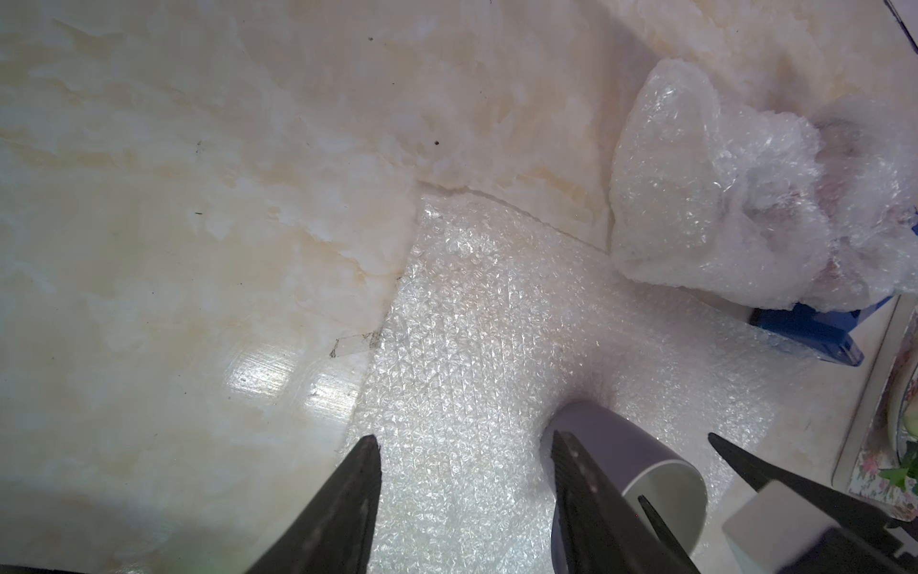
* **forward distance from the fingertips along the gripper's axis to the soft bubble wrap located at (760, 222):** 6in
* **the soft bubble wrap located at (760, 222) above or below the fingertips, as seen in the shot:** above
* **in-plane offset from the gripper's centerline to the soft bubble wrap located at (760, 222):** right: 8in, up: 1in
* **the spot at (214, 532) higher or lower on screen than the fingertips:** lower
